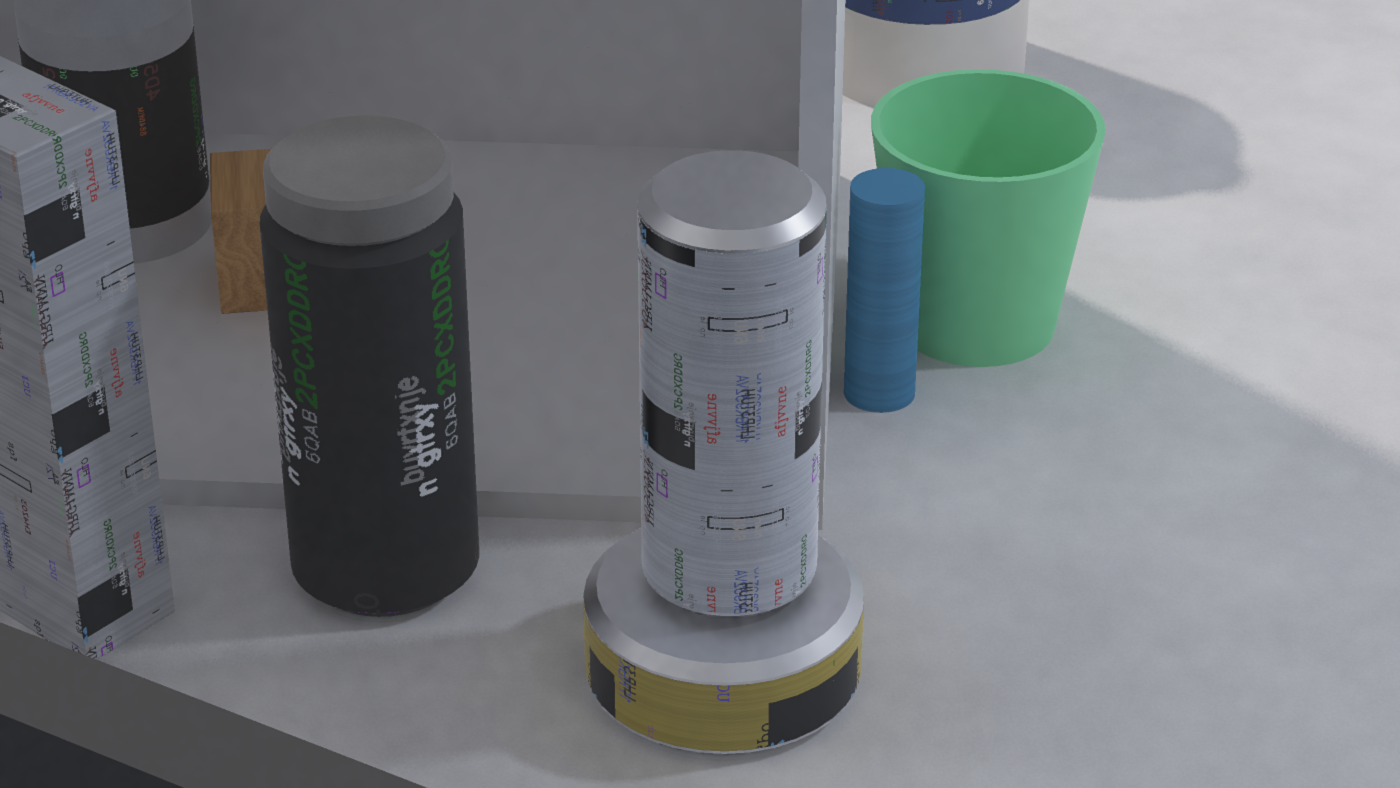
1. Let me know the depth of the cylinder seen at [883, 289].
about 40.9 inches
2. How far back from the lens is point [989, 7]?
about 48.5 inches
3. Out of point [674, 221] and point [1035, 55], which one is the farther away?
point [1035, 55]
